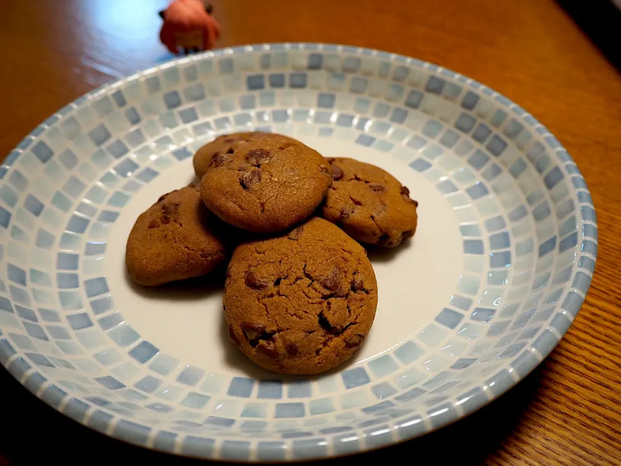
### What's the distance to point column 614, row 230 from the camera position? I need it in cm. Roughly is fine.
The depth is 31 centimeters.

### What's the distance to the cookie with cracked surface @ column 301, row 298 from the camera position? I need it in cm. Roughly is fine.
The depth is 25 centimeters.

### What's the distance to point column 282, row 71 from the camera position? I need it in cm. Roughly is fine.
The depth is 37 centimeters.

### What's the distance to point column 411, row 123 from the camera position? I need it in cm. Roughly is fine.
The depth is 35 centimeters.

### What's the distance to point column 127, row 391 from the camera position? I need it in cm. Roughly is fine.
The depth is 25 centimeters.

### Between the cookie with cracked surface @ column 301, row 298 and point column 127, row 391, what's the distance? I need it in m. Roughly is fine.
Just about 0.07 meters.

